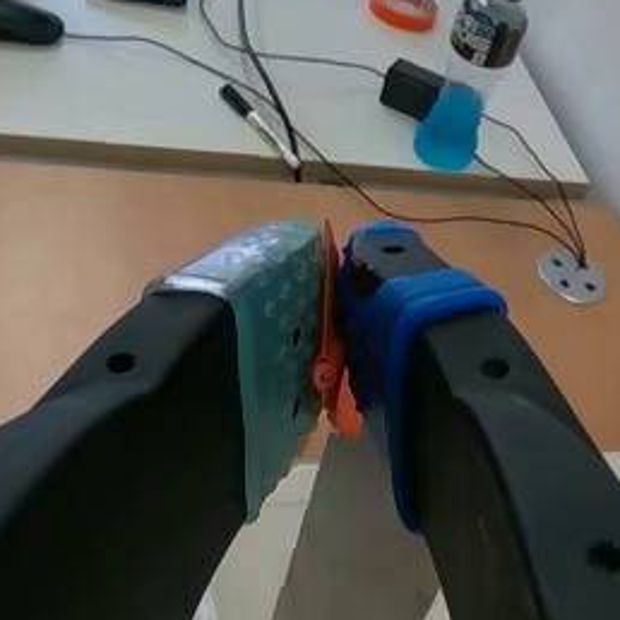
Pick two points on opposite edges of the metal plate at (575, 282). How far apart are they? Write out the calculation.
True span ≈ 7.4 cm
Opposite edges: (539, 263), (607, 294)
Apparent span = √((607 − 539)² + (294 − 263)²) = 75 px
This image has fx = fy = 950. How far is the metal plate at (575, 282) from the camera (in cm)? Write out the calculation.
Depth = focal length × true span ÷ apparent span = 950 × 7.4 ÷ 75 = 93.7 cm
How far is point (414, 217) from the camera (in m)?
0.95
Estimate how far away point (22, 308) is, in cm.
72.4
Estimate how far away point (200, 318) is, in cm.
9.7
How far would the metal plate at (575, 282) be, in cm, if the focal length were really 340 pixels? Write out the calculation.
Depth = focal length × true span ÷ apparent span = 340 × 7.4 ÷ 75 = 33.5 cm
